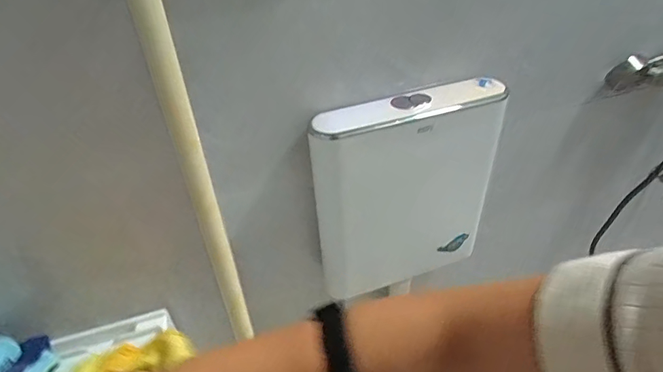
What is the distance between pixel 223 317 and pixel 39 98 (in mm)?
275

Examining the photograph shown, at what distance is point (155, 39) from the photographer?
12.19 inches

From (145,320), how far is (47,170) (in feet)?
0.547

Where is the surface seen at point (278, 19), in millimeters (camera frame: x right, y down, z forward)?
(-86, -273, 736)

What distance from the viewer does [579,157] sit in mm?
1146

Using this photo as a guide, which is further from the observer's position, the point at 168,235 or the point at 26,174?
the point at 168,235

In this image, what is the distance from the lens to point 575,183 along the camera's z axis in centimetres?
124.1

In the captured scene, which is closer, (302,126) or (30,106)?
(30,106)

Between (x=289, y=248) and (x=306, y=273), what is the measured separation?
0.070m

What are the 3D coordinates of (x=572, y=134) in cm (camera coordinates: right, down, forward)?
(57.0, -12.3, 106.2)

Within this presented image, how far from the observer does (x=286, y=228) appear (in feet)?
2.841

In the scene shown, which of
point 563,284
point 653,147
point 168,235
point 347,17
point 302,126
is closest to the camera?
point 563,284

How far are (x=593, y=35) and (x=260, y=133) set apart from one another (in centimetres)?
60.6

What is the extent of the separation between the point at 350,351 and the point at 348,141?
46.5 cm

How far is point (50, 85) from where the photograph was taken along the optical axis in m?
0.322

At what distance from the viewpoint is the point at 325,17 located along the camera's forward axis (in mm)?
674

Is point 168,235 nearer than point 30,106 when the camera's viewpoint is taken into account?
No

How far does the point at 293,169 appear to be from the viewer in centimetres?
78.7

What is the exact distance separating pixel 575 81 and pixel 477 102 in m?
0.310

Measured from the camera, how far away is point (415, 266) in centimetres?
96.8

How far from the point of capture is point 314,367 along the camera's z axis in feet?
1.006

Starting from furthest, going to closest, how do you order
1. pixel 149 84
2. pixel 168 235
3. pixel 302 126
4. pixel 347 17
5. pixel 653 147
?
pixel 653 147, pixel 302 126, pixel 347 17, pixel 168 235, pixel 149 84

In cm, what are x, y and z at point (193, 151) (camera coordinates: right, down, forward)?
(-11.2, -2.8, 36.5)
